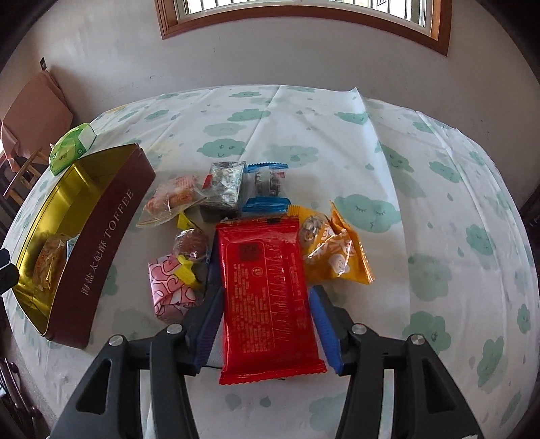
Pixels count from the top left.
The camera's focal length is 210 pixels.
How far is pixel (301, 266) from me, looking through this camera?
Options: 5.1 in | 2.9 in
Answer: 5.1 in
Tell me the distance from the viewpoint to pixel (238, 121).
Options: 20.8 in | 11.6 in
Answer: 11.6 in
If you stretched a string from pixel (208, 220) straight to pixel (301, 266), how long would it be?
Options: 6.7 in | 3.6 in
Answer: 3.6 in
Does pixel (278, 361) fall at a range of less than 3 in from the camera?
Options: Yes | No
Answer: No
depth from camera for pixel (242, 164)
Options: 32.2 in | 3.6 in | 15.5 in | 7.5 in
Answer: 7.5 in
